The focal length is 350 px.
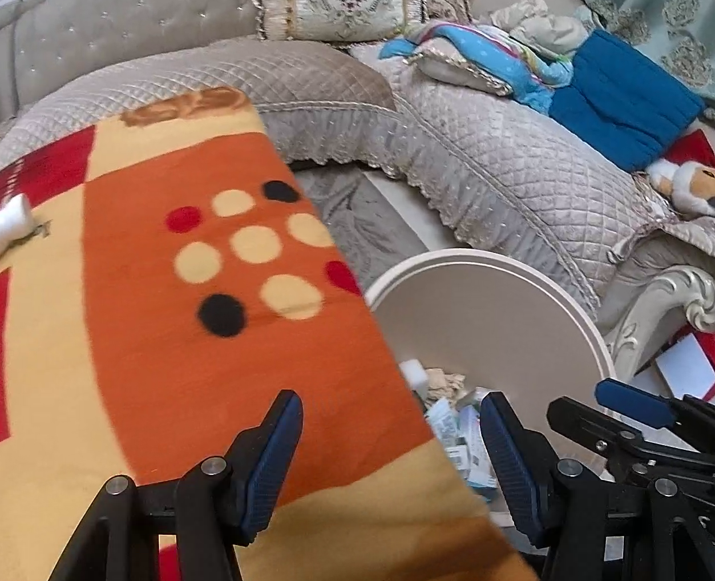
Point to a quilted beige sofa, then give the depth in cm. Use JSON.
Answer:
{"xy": [509, 158], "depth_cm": 68.5}

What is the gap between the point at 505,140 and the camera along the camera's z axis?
70.1cm

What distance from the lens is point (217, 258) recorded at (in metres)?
0.215

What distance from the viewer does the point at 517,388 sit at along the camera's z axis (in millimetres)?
418

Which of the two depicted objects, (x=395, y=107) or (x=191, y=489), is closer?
(x=191, y=489)

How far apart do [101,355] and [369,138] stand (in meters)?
1.070

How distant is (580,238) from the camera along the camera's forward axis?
1.821ft

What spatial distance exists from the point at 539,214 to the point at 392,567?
679 millimetres

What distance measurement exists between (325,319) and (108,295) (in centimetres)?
14.6

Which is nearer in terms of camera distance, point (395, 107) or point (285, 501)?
point (285, 501)

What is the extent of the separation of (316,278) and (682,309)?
0.629 m

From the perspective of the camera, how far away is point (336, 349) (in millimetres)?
185

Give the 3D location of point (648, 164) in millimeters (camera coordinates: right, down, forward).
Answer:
(776, -368, 668)

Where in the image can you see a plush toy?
(704, 181)

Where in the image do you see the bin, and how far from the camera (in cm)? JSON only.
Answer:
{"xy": [538, 295], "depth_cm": 34.3}

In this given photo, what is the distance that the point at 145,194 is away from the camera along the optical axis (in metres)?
0.251

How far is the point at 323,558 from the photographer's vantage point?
0.116 meters

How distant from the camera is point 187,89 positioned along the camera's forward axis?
0.754m

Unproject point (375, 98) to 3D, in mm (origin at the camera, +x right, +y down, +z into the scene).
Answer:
(42, -595, 975)

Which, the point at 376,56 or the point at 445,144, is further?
the point at 376,56
